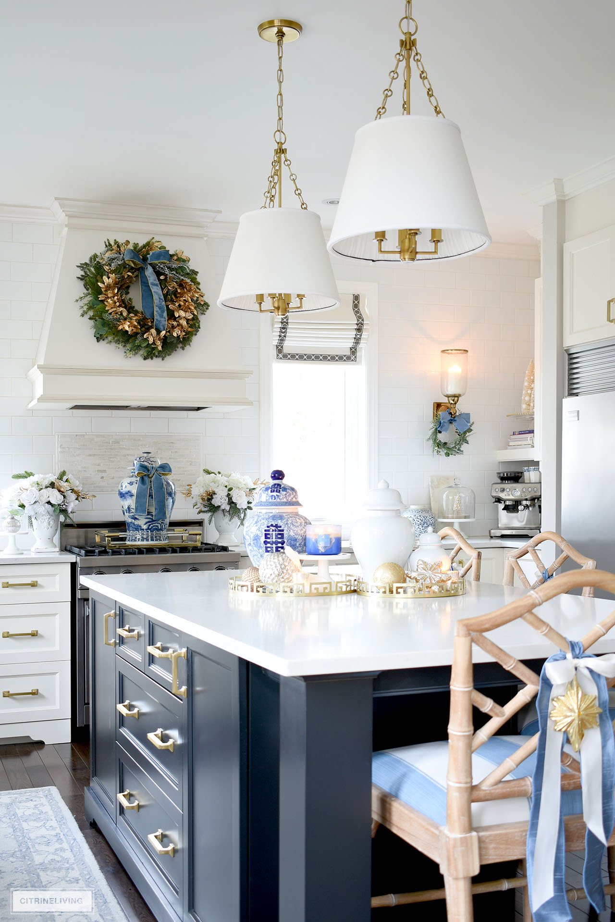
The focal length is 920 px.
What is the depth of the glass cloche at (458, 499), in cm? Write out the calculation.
Edge pixels: (455, 477), (455, 520)
Physical size ≈ 27.2 cm
Size in the image = 520 − 477 = 43 px
Depth = focal length × physical size / size in the image = 920 × 27.2 / 43 = 582.0 cm
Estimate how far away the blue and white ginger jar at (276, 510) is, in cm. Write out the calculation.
Edge pixels: (280, 470), (256, 566)
Physical size ≈ 30.3 cm
Size in the image = √((280 − 256)² + (566 − 470)²) = 99 px
Depth = focal length × physical size / size in the image = 920 × 30.3 / 99 = 281.6 cm
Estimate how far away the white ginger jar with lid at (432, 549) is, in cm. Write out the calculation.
Edge pixels: (428, 527), (428, 566)
Physical size ≈ 11.8 cm
Size in the image = 566 − 527 = 39 px
Depth = focal length × physical size / size in the image = 920 × 11.8 / 39 = 278.4 cm
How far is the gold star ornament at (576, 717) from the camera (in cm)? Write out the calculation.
Edge pixels: (593, 694), (560, 732)
Physical size ≈ 8.5 cm
Size in the image = √((593 − 560)² + (732 − 694)²) = 50 px
Depth = focal length × physical size / size in the image = 920 × 8.5 / 50 = 156.4 cm
